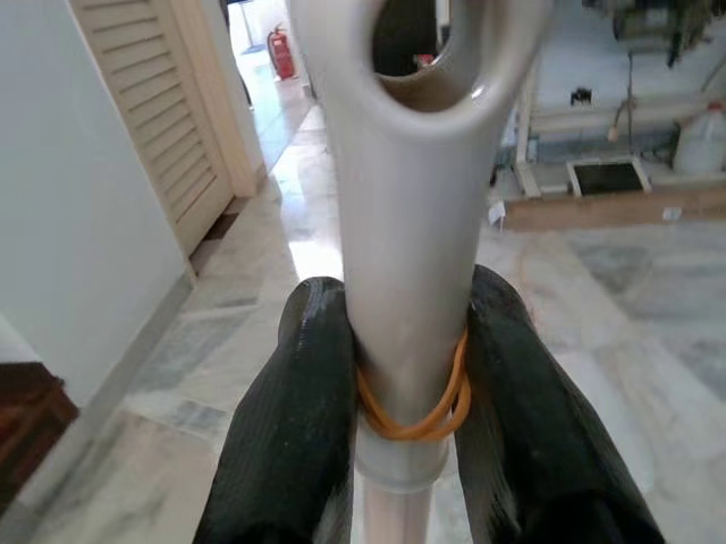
**How much distance separates the camera from the point at [79, 483]? (in mm)**
975 millimeters.

**Is it the point at [146, 494] or the point at [394, 275] that's farther from the camera?**
The point at [146, 494].

**Please report the distance between the lens and the point at [129, 438]. (in mm)**
1056 millimeters.

**closer to camera: the point at [84, 460] or the point at [391, 393]?**
The point at [391, 393].

**i need the depth for the point at [380, 248]
(in mm)**
66 millimeters.

